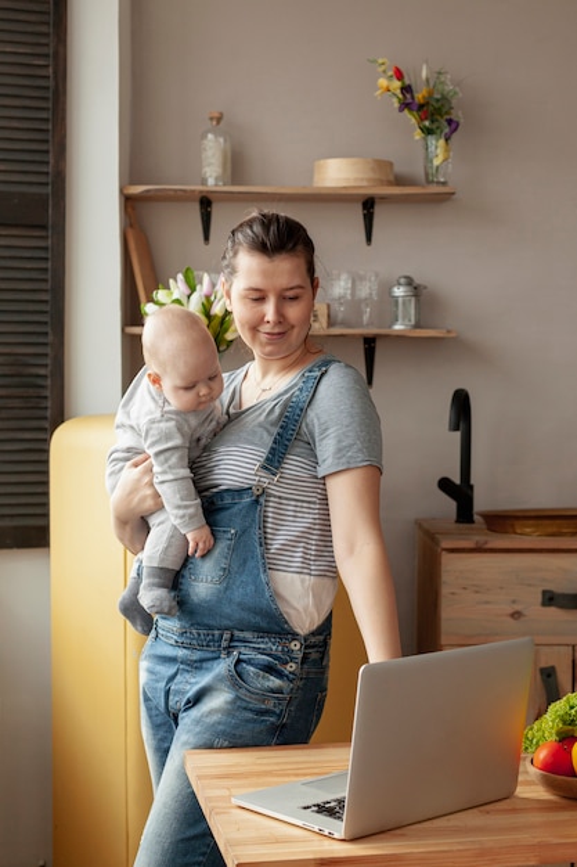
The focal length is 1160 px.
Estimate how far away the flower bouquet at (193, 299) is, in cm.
278.5
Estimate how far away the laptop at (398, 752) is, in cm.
137.7
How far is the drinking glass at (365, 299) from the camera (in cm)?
363.3
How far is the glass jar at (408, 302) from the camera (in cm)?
359.0
